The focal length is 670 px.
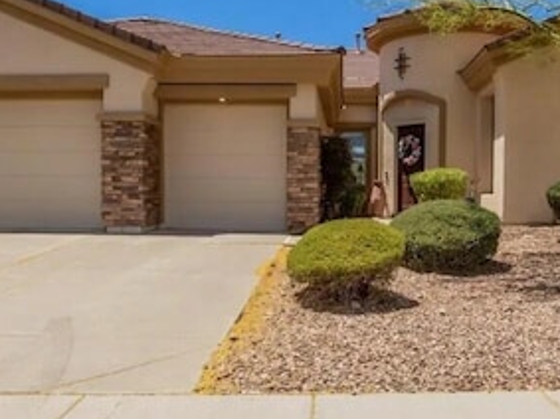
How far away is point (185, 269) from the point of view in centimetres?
918

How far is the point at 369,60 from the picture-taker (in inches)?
954

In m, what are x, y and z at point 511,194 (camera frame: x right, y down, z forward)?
(4.49, -0.30, 12.83)

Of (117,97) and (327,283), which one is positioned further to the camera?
(117,97)

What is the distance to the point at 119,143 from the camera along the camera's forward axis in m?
12.4

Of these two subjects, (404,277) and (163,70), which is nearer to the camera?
(404,277)

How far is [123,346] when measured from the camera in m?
5.98

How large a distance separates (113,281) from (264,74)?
574 centimetres

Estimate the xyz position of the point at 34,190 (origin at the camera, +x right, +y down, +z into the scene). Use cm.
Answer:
(-467, -38, 1311)

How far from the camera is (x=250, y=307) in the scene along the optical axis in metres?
7.19

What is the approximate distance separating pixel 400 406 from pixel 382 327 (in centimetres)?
170

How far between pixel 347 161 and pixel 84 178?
565 cm

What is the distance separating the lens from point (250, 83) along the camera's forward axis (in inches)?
505

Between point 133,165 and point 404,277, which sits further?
point 133,165

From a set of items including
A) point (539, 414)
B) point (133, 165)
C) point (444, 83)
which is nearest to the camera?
point (539, 414)

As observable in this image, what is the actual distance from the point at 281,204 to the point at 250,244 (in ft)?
6.51

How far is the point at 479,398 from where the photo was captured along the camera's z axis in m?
4.67

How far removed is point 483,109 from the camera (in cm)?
1584

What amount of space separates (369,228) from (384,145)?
11.8 meters

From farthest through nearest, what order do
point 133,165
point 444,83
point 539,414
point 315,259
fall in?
1. point 444,83
2. point 133,165
3. point 315,259
4. point 539,414

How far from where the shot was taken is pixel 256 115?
43.3 feet

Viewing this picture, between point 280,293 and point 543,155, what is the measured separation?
24.3 feet

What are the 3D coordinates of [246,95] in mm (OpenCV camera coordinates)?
(-634, -2204, 12885)
